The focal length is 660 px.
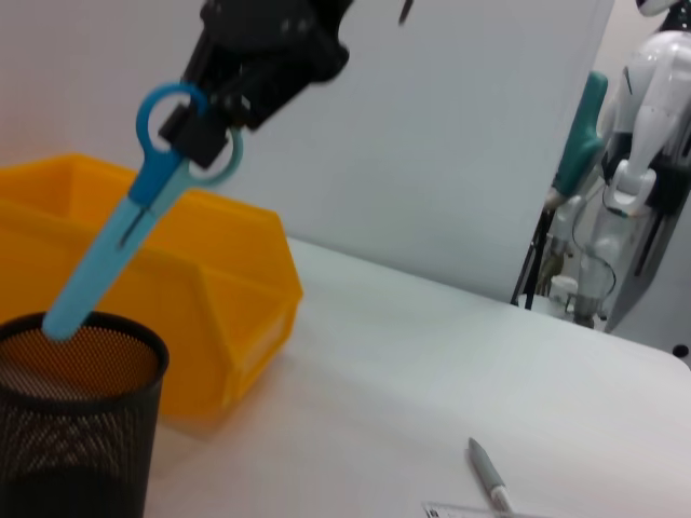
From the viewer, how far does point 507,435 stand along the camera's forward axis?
513 millimetres

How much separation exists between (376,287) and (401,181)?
0.142 metres

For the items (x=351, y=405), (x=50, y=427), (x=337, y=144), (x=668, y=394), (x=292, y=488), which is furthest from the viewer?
(x=337, y=144)

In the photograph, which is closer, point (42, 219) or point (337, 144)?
point (42, 219)

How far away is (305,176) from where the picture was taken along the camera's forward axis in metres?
0.834

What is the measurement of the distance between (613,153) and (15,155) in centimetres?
164.1

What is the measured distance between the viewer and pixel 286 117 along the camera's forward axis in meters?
0.819

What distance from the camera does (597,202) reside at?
2021 mm

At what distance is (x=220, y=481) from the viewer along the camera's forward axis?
1.301 feet

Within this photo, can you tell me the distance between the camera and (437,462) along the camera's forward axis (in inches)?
18.13

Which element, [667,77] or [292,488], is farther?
[667,77]

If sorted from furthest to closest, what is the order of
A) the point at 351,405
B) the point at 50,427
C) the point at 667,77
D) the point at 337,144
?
the point at 667,77 → the point at 337,144 → the point at 351,405 → the point at 50,427

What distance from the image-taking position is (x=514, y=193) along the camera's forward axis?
76.2 cm

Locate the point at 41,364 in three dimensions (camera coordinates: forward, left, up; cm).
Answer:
(33.6, 15.0, -5.2)

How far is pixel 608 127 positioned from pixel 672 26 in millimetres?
318

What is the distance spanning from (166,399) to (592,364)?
442 millimetres

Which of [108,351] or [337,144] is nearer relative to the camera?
[108,351]

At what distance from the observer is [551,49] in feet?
2.334

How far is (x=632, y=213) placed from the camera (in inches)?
67.66

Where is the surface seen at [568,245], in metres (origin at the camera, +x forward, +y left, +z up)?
(2.206, -0.767, 0.055)

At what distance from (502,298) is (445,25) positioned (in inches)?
12.77

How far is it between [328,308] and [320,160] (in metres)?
0.237

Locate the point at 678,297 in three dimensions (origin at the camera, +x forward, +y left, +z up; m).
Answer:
(1.915, -0.980, -0.102)
